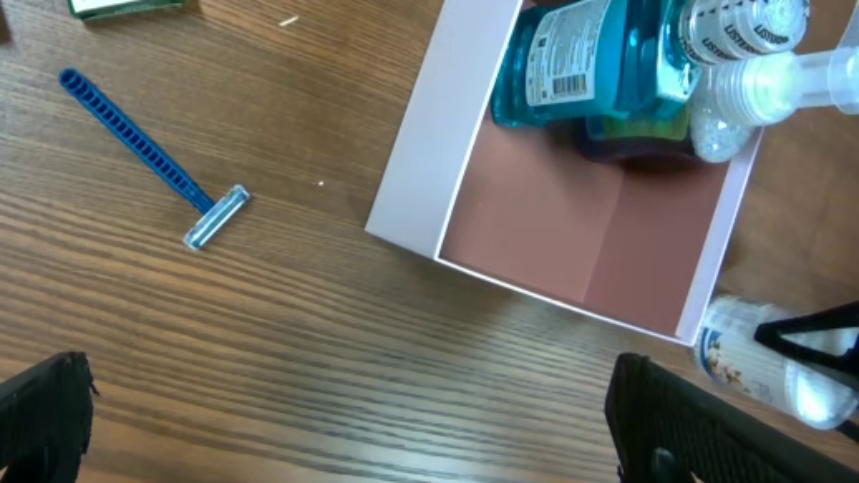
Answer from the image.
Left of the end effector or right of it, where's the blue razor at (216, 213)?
Left!

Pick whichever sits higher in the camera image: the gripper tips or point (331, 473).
In the camera image, the gripper tips appear higher than point (331, 473).

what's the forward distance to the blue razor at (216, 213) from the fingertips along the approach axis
Around 0.192 m to go.

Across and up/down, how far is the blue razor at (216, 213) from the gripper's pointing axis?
You'd move 0.075 m left and 0.072 m down.

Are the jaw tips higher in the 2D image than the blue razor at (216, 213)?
No.

